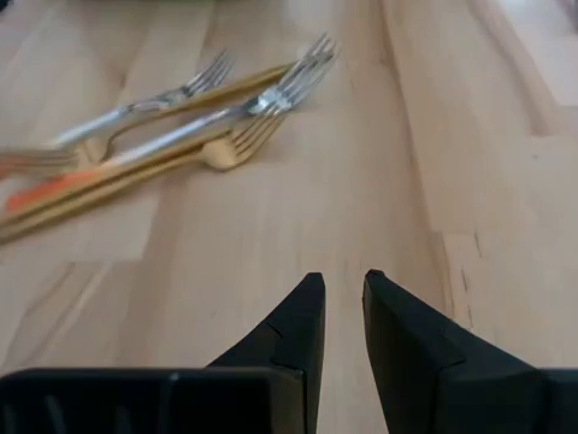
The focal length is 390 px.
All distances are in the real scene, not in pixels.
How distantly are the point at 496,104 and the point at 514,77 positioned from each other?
0.03 m

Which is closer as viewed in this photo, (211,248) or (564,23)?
(211,248)

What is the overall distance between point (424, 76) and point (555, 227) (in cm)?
12.8

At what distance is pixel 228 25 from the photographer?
305 millimetres

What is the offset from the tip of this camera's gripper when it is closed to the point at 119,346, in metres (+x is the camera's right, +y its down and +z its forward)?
(-0.087, 0.035, 0.057)

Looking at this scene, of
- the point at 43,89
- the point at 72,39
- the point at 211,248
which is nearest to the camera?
the point at 211,248

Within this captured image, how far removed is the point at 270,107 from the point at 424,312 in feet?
0.62

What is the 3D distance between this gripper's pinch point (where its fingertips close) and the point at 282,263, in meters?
0.08

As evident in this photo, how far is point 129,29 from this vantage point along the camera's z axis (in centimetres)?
30.9

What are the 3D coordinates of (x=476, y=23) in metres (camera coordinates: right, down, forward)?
(0.142, -0.146, 0.287)

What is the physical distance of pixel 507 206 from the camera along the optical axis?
19.1 cm

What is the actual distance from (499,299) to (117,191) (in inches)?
7.72

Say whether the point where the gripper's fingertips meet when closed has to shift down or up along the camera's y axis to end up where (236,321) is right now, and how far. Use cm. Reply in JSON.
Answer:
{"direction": "down", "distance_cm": 2.5}

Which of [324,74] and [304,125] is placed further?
[324,74]

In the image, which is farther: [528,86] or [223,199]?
[528,86]

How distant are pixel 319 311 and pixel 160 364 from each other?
0.348 feet

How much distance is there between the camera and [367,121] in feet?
0.76

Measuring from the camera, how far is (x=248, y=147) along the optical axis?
0.22 metres

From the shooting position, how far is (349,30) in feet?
0.95

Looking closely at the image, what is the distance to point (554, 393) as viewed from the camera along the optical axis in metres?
0.04

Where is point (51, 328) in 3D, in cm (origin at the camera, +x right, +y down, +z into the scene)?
(-10.2, 4.8, 17.2)

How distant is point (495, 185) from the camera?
0.20 metres

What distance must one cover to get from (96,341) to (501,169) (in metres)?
0.21

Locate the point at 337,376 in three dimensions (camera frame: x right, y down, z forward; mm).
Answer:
(19, 63, 151)

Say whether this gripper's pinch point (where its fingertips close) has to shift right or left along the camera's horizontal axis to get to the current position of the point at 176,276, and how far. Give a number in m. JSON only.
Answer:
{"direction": "left", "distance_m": 0.068}

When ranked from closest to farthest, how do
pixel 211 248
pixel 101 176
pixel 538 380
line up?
pixel 538 380 → pixel 211 248 → pixel 101 176

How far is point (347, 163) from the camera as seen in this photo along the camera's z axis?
21.5 cm
